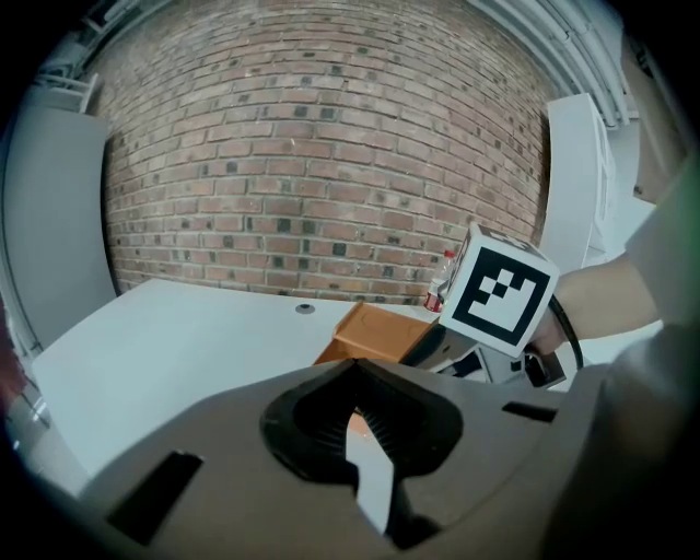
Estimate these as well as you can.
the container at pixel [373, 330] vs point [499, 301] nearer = point [499, 301]
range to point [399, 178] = 0.46 m
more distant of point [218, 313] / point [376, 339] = point [218, 313]
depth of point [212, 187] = 0.40 m
